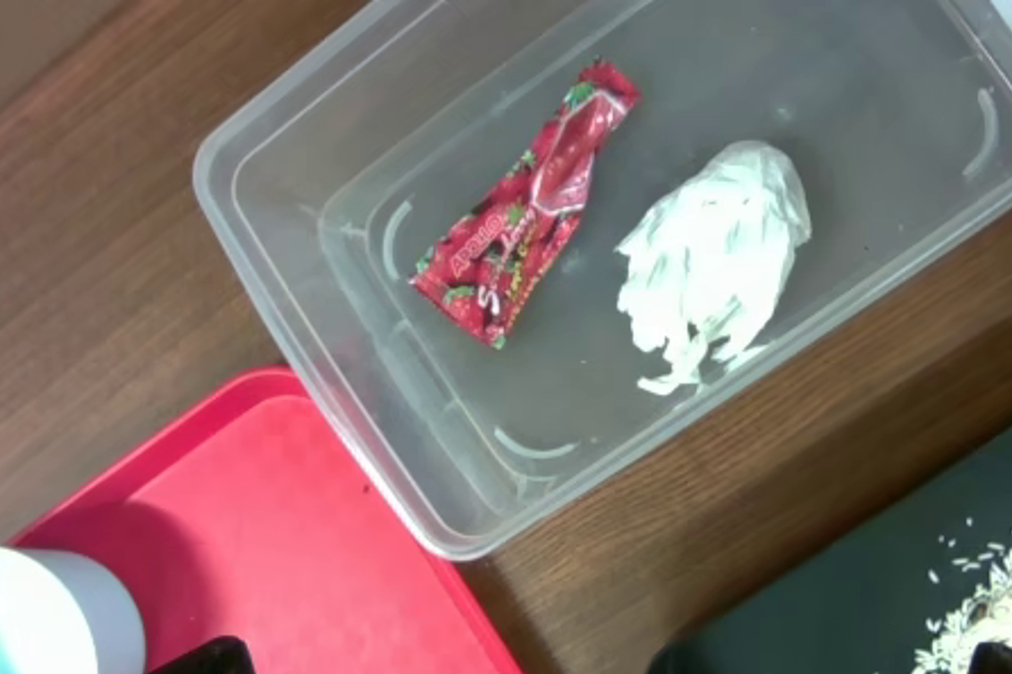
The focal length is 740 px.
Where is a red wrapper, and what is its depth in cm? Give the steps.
Pixel: (525, 209)
Edge pixels: (448, 318), (638, 96)
Size in pixels = √((638 - 448)² + (318 - 96)²) = 292 px
Physical size ≈ 13.5 cm
Depth = focal length · physical size / size in pixels = 740 · 13.5 / 292 = 34.2 cm
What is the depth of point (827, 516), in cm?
34.2
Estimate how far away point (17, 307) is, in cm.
39.3
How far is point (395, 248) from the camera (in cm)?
36.2
